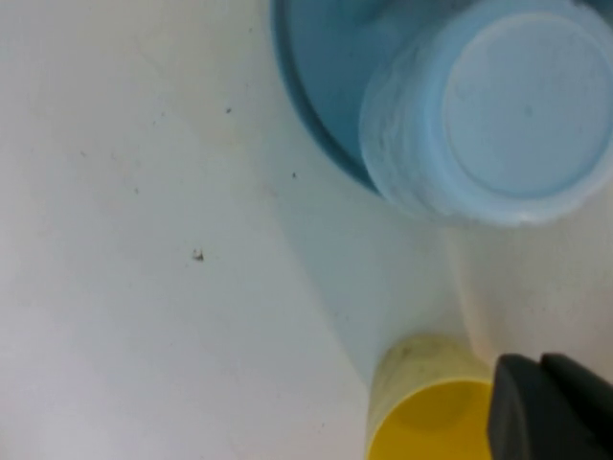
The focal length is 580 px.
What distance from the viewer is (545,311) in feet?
1.06

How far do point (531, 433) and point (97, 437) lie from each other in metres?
0.30

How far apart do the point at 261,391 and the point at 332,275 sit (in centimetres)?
7.8

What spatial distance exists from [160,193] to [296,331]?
10.6 cm

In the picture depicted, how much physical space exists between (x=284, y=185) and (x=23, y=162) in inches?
5.51

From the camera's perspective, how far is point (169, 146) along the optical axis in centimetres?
31.0

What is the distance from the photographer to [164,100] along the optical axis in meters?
0.31

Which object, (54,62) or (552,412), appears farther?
(54,62)

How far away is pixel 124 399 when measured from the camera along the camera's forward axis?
331 millimetres

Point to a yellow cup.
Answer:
(432, 422)

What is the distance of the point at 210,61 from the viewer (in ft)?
1.00

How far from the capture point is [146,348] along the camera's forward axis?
32.5 cm

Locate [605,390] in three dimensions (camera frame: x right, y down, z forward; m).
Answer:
(0.051, 0.025, 0.100)

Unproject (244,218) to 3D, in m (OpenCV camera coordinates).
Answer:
(-0.033, -0.013, 0.315)

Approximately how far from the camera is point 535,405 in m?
0.10

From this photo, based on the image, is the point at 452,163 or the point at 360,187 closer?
the point at 452,163

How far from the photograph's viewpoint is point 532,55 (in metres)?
0.15

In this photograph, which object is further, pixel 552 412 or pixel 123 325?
pixel 123 325
